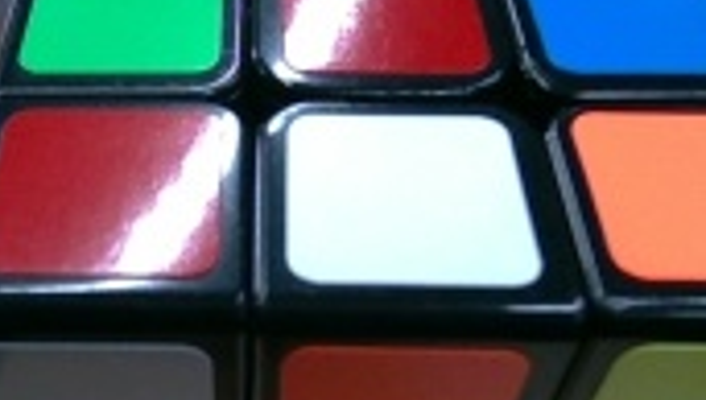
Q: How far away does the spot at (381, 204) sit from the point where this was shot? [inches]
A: 2.6 inches
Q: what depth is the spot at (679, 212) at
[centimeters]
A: 6.8 centimeters
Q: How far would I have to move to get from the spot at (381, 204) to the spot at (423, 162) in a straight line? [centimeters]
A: 0.5 centimeters
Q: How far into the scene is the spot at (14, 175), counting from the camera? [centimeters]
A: 6.4 centimeters
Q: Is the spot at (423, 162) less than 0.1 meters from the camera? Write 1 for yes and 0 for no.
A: 1
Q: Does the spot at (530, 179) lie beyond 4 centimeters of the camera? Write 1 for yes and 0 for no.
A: 1
